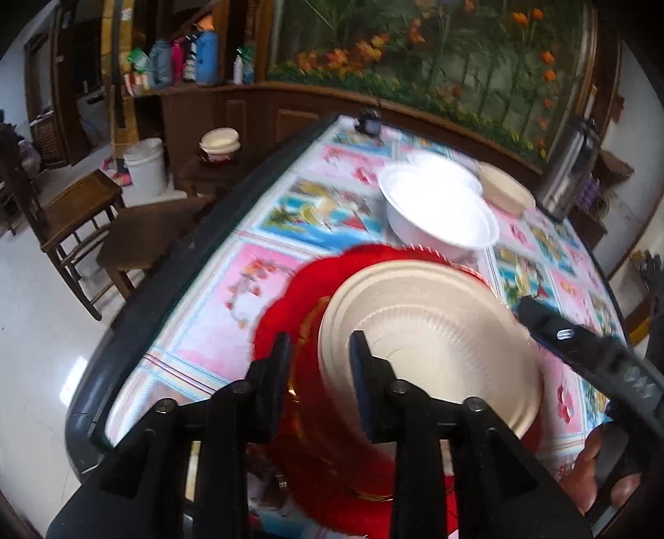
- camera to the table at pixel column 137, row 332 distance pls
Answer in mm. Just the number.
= 154
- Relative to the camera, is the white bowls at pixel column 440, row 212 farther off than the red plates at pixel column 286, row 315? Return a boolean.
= True
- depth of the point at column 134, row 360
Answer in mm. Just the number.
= 139
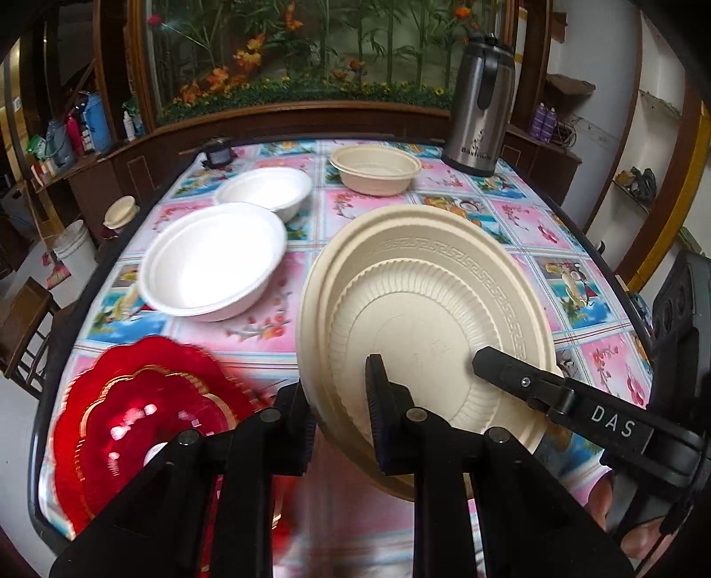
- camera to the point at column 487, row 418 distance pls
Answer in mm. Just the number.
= 127
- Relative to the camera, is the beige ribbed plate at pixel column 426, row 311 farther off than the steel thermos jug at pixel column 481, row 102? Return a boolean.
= False
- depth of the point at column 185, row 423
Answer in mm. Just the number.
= 167
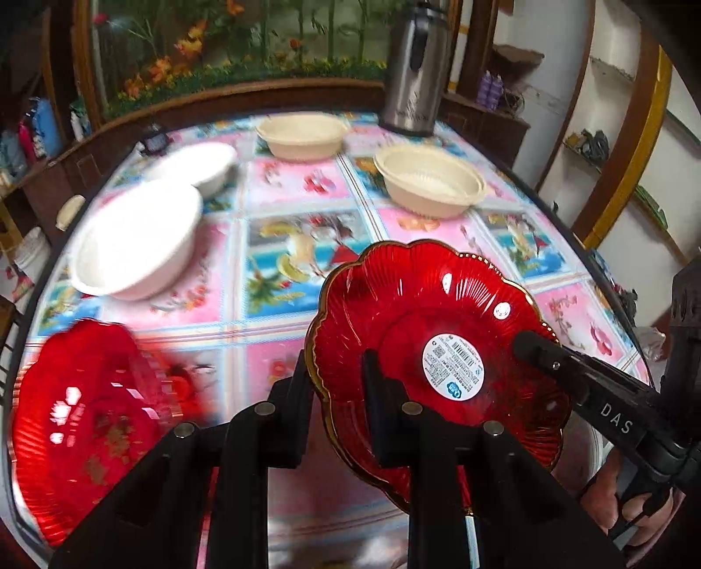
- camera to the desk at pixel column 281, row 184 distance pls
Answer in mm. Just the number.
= 327
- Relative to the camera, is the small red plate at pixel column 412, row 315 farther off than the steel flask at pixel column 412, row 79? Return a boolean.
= False
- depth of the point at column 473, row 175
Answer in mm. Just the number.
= 304
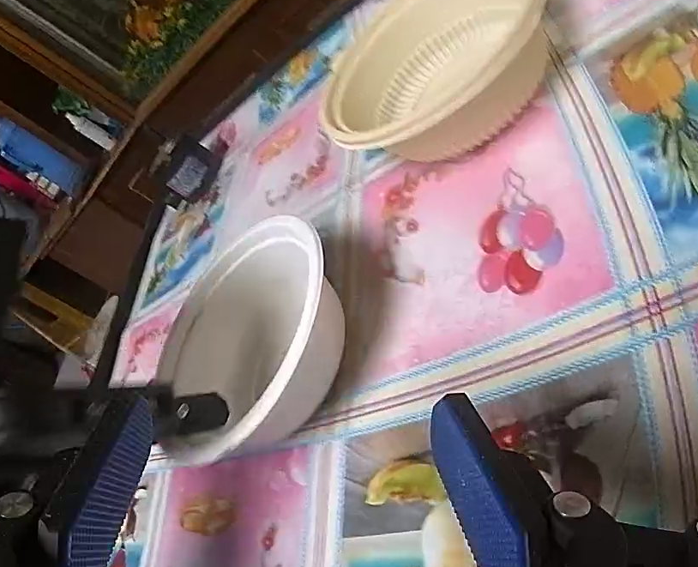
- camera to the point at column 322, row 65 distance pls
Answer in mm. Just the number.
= 447
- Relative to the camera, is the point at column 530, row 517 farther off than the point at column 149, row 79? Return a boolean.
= False
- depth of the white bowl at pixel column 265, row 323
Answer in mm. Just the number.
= 282
